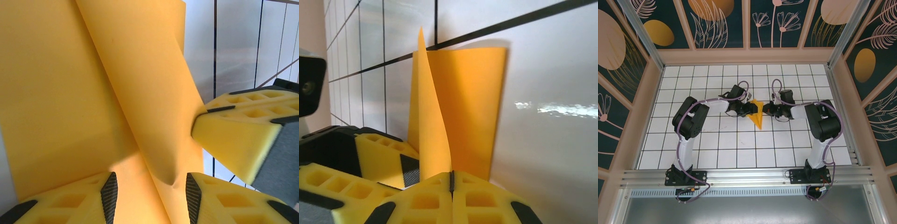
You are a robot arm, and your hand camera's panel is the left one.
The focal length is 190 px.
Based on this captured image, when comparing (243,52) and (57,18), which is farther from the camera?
(243,52)

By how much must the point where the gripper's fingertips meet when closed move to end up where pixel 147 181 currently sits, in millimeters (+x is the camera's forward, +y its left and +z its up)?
(21, 2, -8)

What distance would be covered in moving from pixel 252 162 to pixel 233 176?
0.17 m

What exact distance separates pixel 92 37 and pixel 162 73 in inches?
1.33

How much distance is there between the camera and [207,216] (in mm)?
63

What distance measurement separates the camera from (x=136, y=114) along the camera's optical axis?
0.286ft

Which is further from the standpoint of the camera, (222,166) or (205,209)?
(222,166)

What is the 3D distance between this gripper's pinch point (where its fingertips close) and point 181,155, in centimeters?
2.2

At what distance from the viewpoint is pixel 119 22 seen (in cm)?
7.0

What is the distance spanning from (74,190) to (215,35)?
0.449 feet

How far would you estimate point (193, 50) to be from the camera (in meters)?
0.12

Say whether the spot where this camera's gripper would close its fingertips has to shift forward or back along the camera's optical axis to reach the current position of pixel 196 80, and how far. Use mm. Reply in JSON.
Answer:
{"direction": "forward", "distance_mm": 38}

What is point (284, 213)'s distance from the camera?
0.06m

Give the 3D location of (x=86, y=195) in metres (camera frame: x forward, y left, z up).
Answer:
(0.068, 0.023, -0.030)

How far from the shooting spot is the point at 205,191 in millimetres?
69

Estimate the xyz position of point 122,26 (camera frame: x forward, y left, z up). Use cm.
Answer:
(7.1, 1.0, 3.3)

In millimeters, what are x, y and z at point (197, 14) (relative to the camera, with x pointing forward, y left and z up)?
(119, -32, 64)

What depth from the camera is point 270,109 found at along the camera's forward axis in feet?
0.33

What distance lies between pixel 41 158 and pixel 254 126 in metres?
0.09

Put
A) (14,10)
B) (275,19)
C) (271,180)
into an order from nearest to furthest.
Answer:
(14,10), (271,180), (275,19)

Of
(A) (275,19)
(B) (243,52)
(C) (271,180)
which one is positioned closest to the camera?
(C) (271,180)

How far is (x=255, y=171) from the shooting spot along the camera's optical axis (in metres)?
0.09

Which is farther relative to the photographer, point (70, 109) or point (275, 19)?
point (275, 19)

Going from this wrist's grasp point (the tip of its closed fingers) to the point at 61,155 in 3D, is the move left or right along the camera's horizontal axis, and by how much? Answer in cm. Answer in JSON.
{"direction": "left", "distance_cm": 3.7}

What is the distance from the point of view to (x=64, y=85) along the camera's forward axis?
2.76 inches

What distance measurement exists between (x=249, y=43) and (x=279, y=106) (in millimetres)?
117

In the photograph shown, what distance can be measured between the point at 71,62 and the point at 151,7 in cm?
4.1
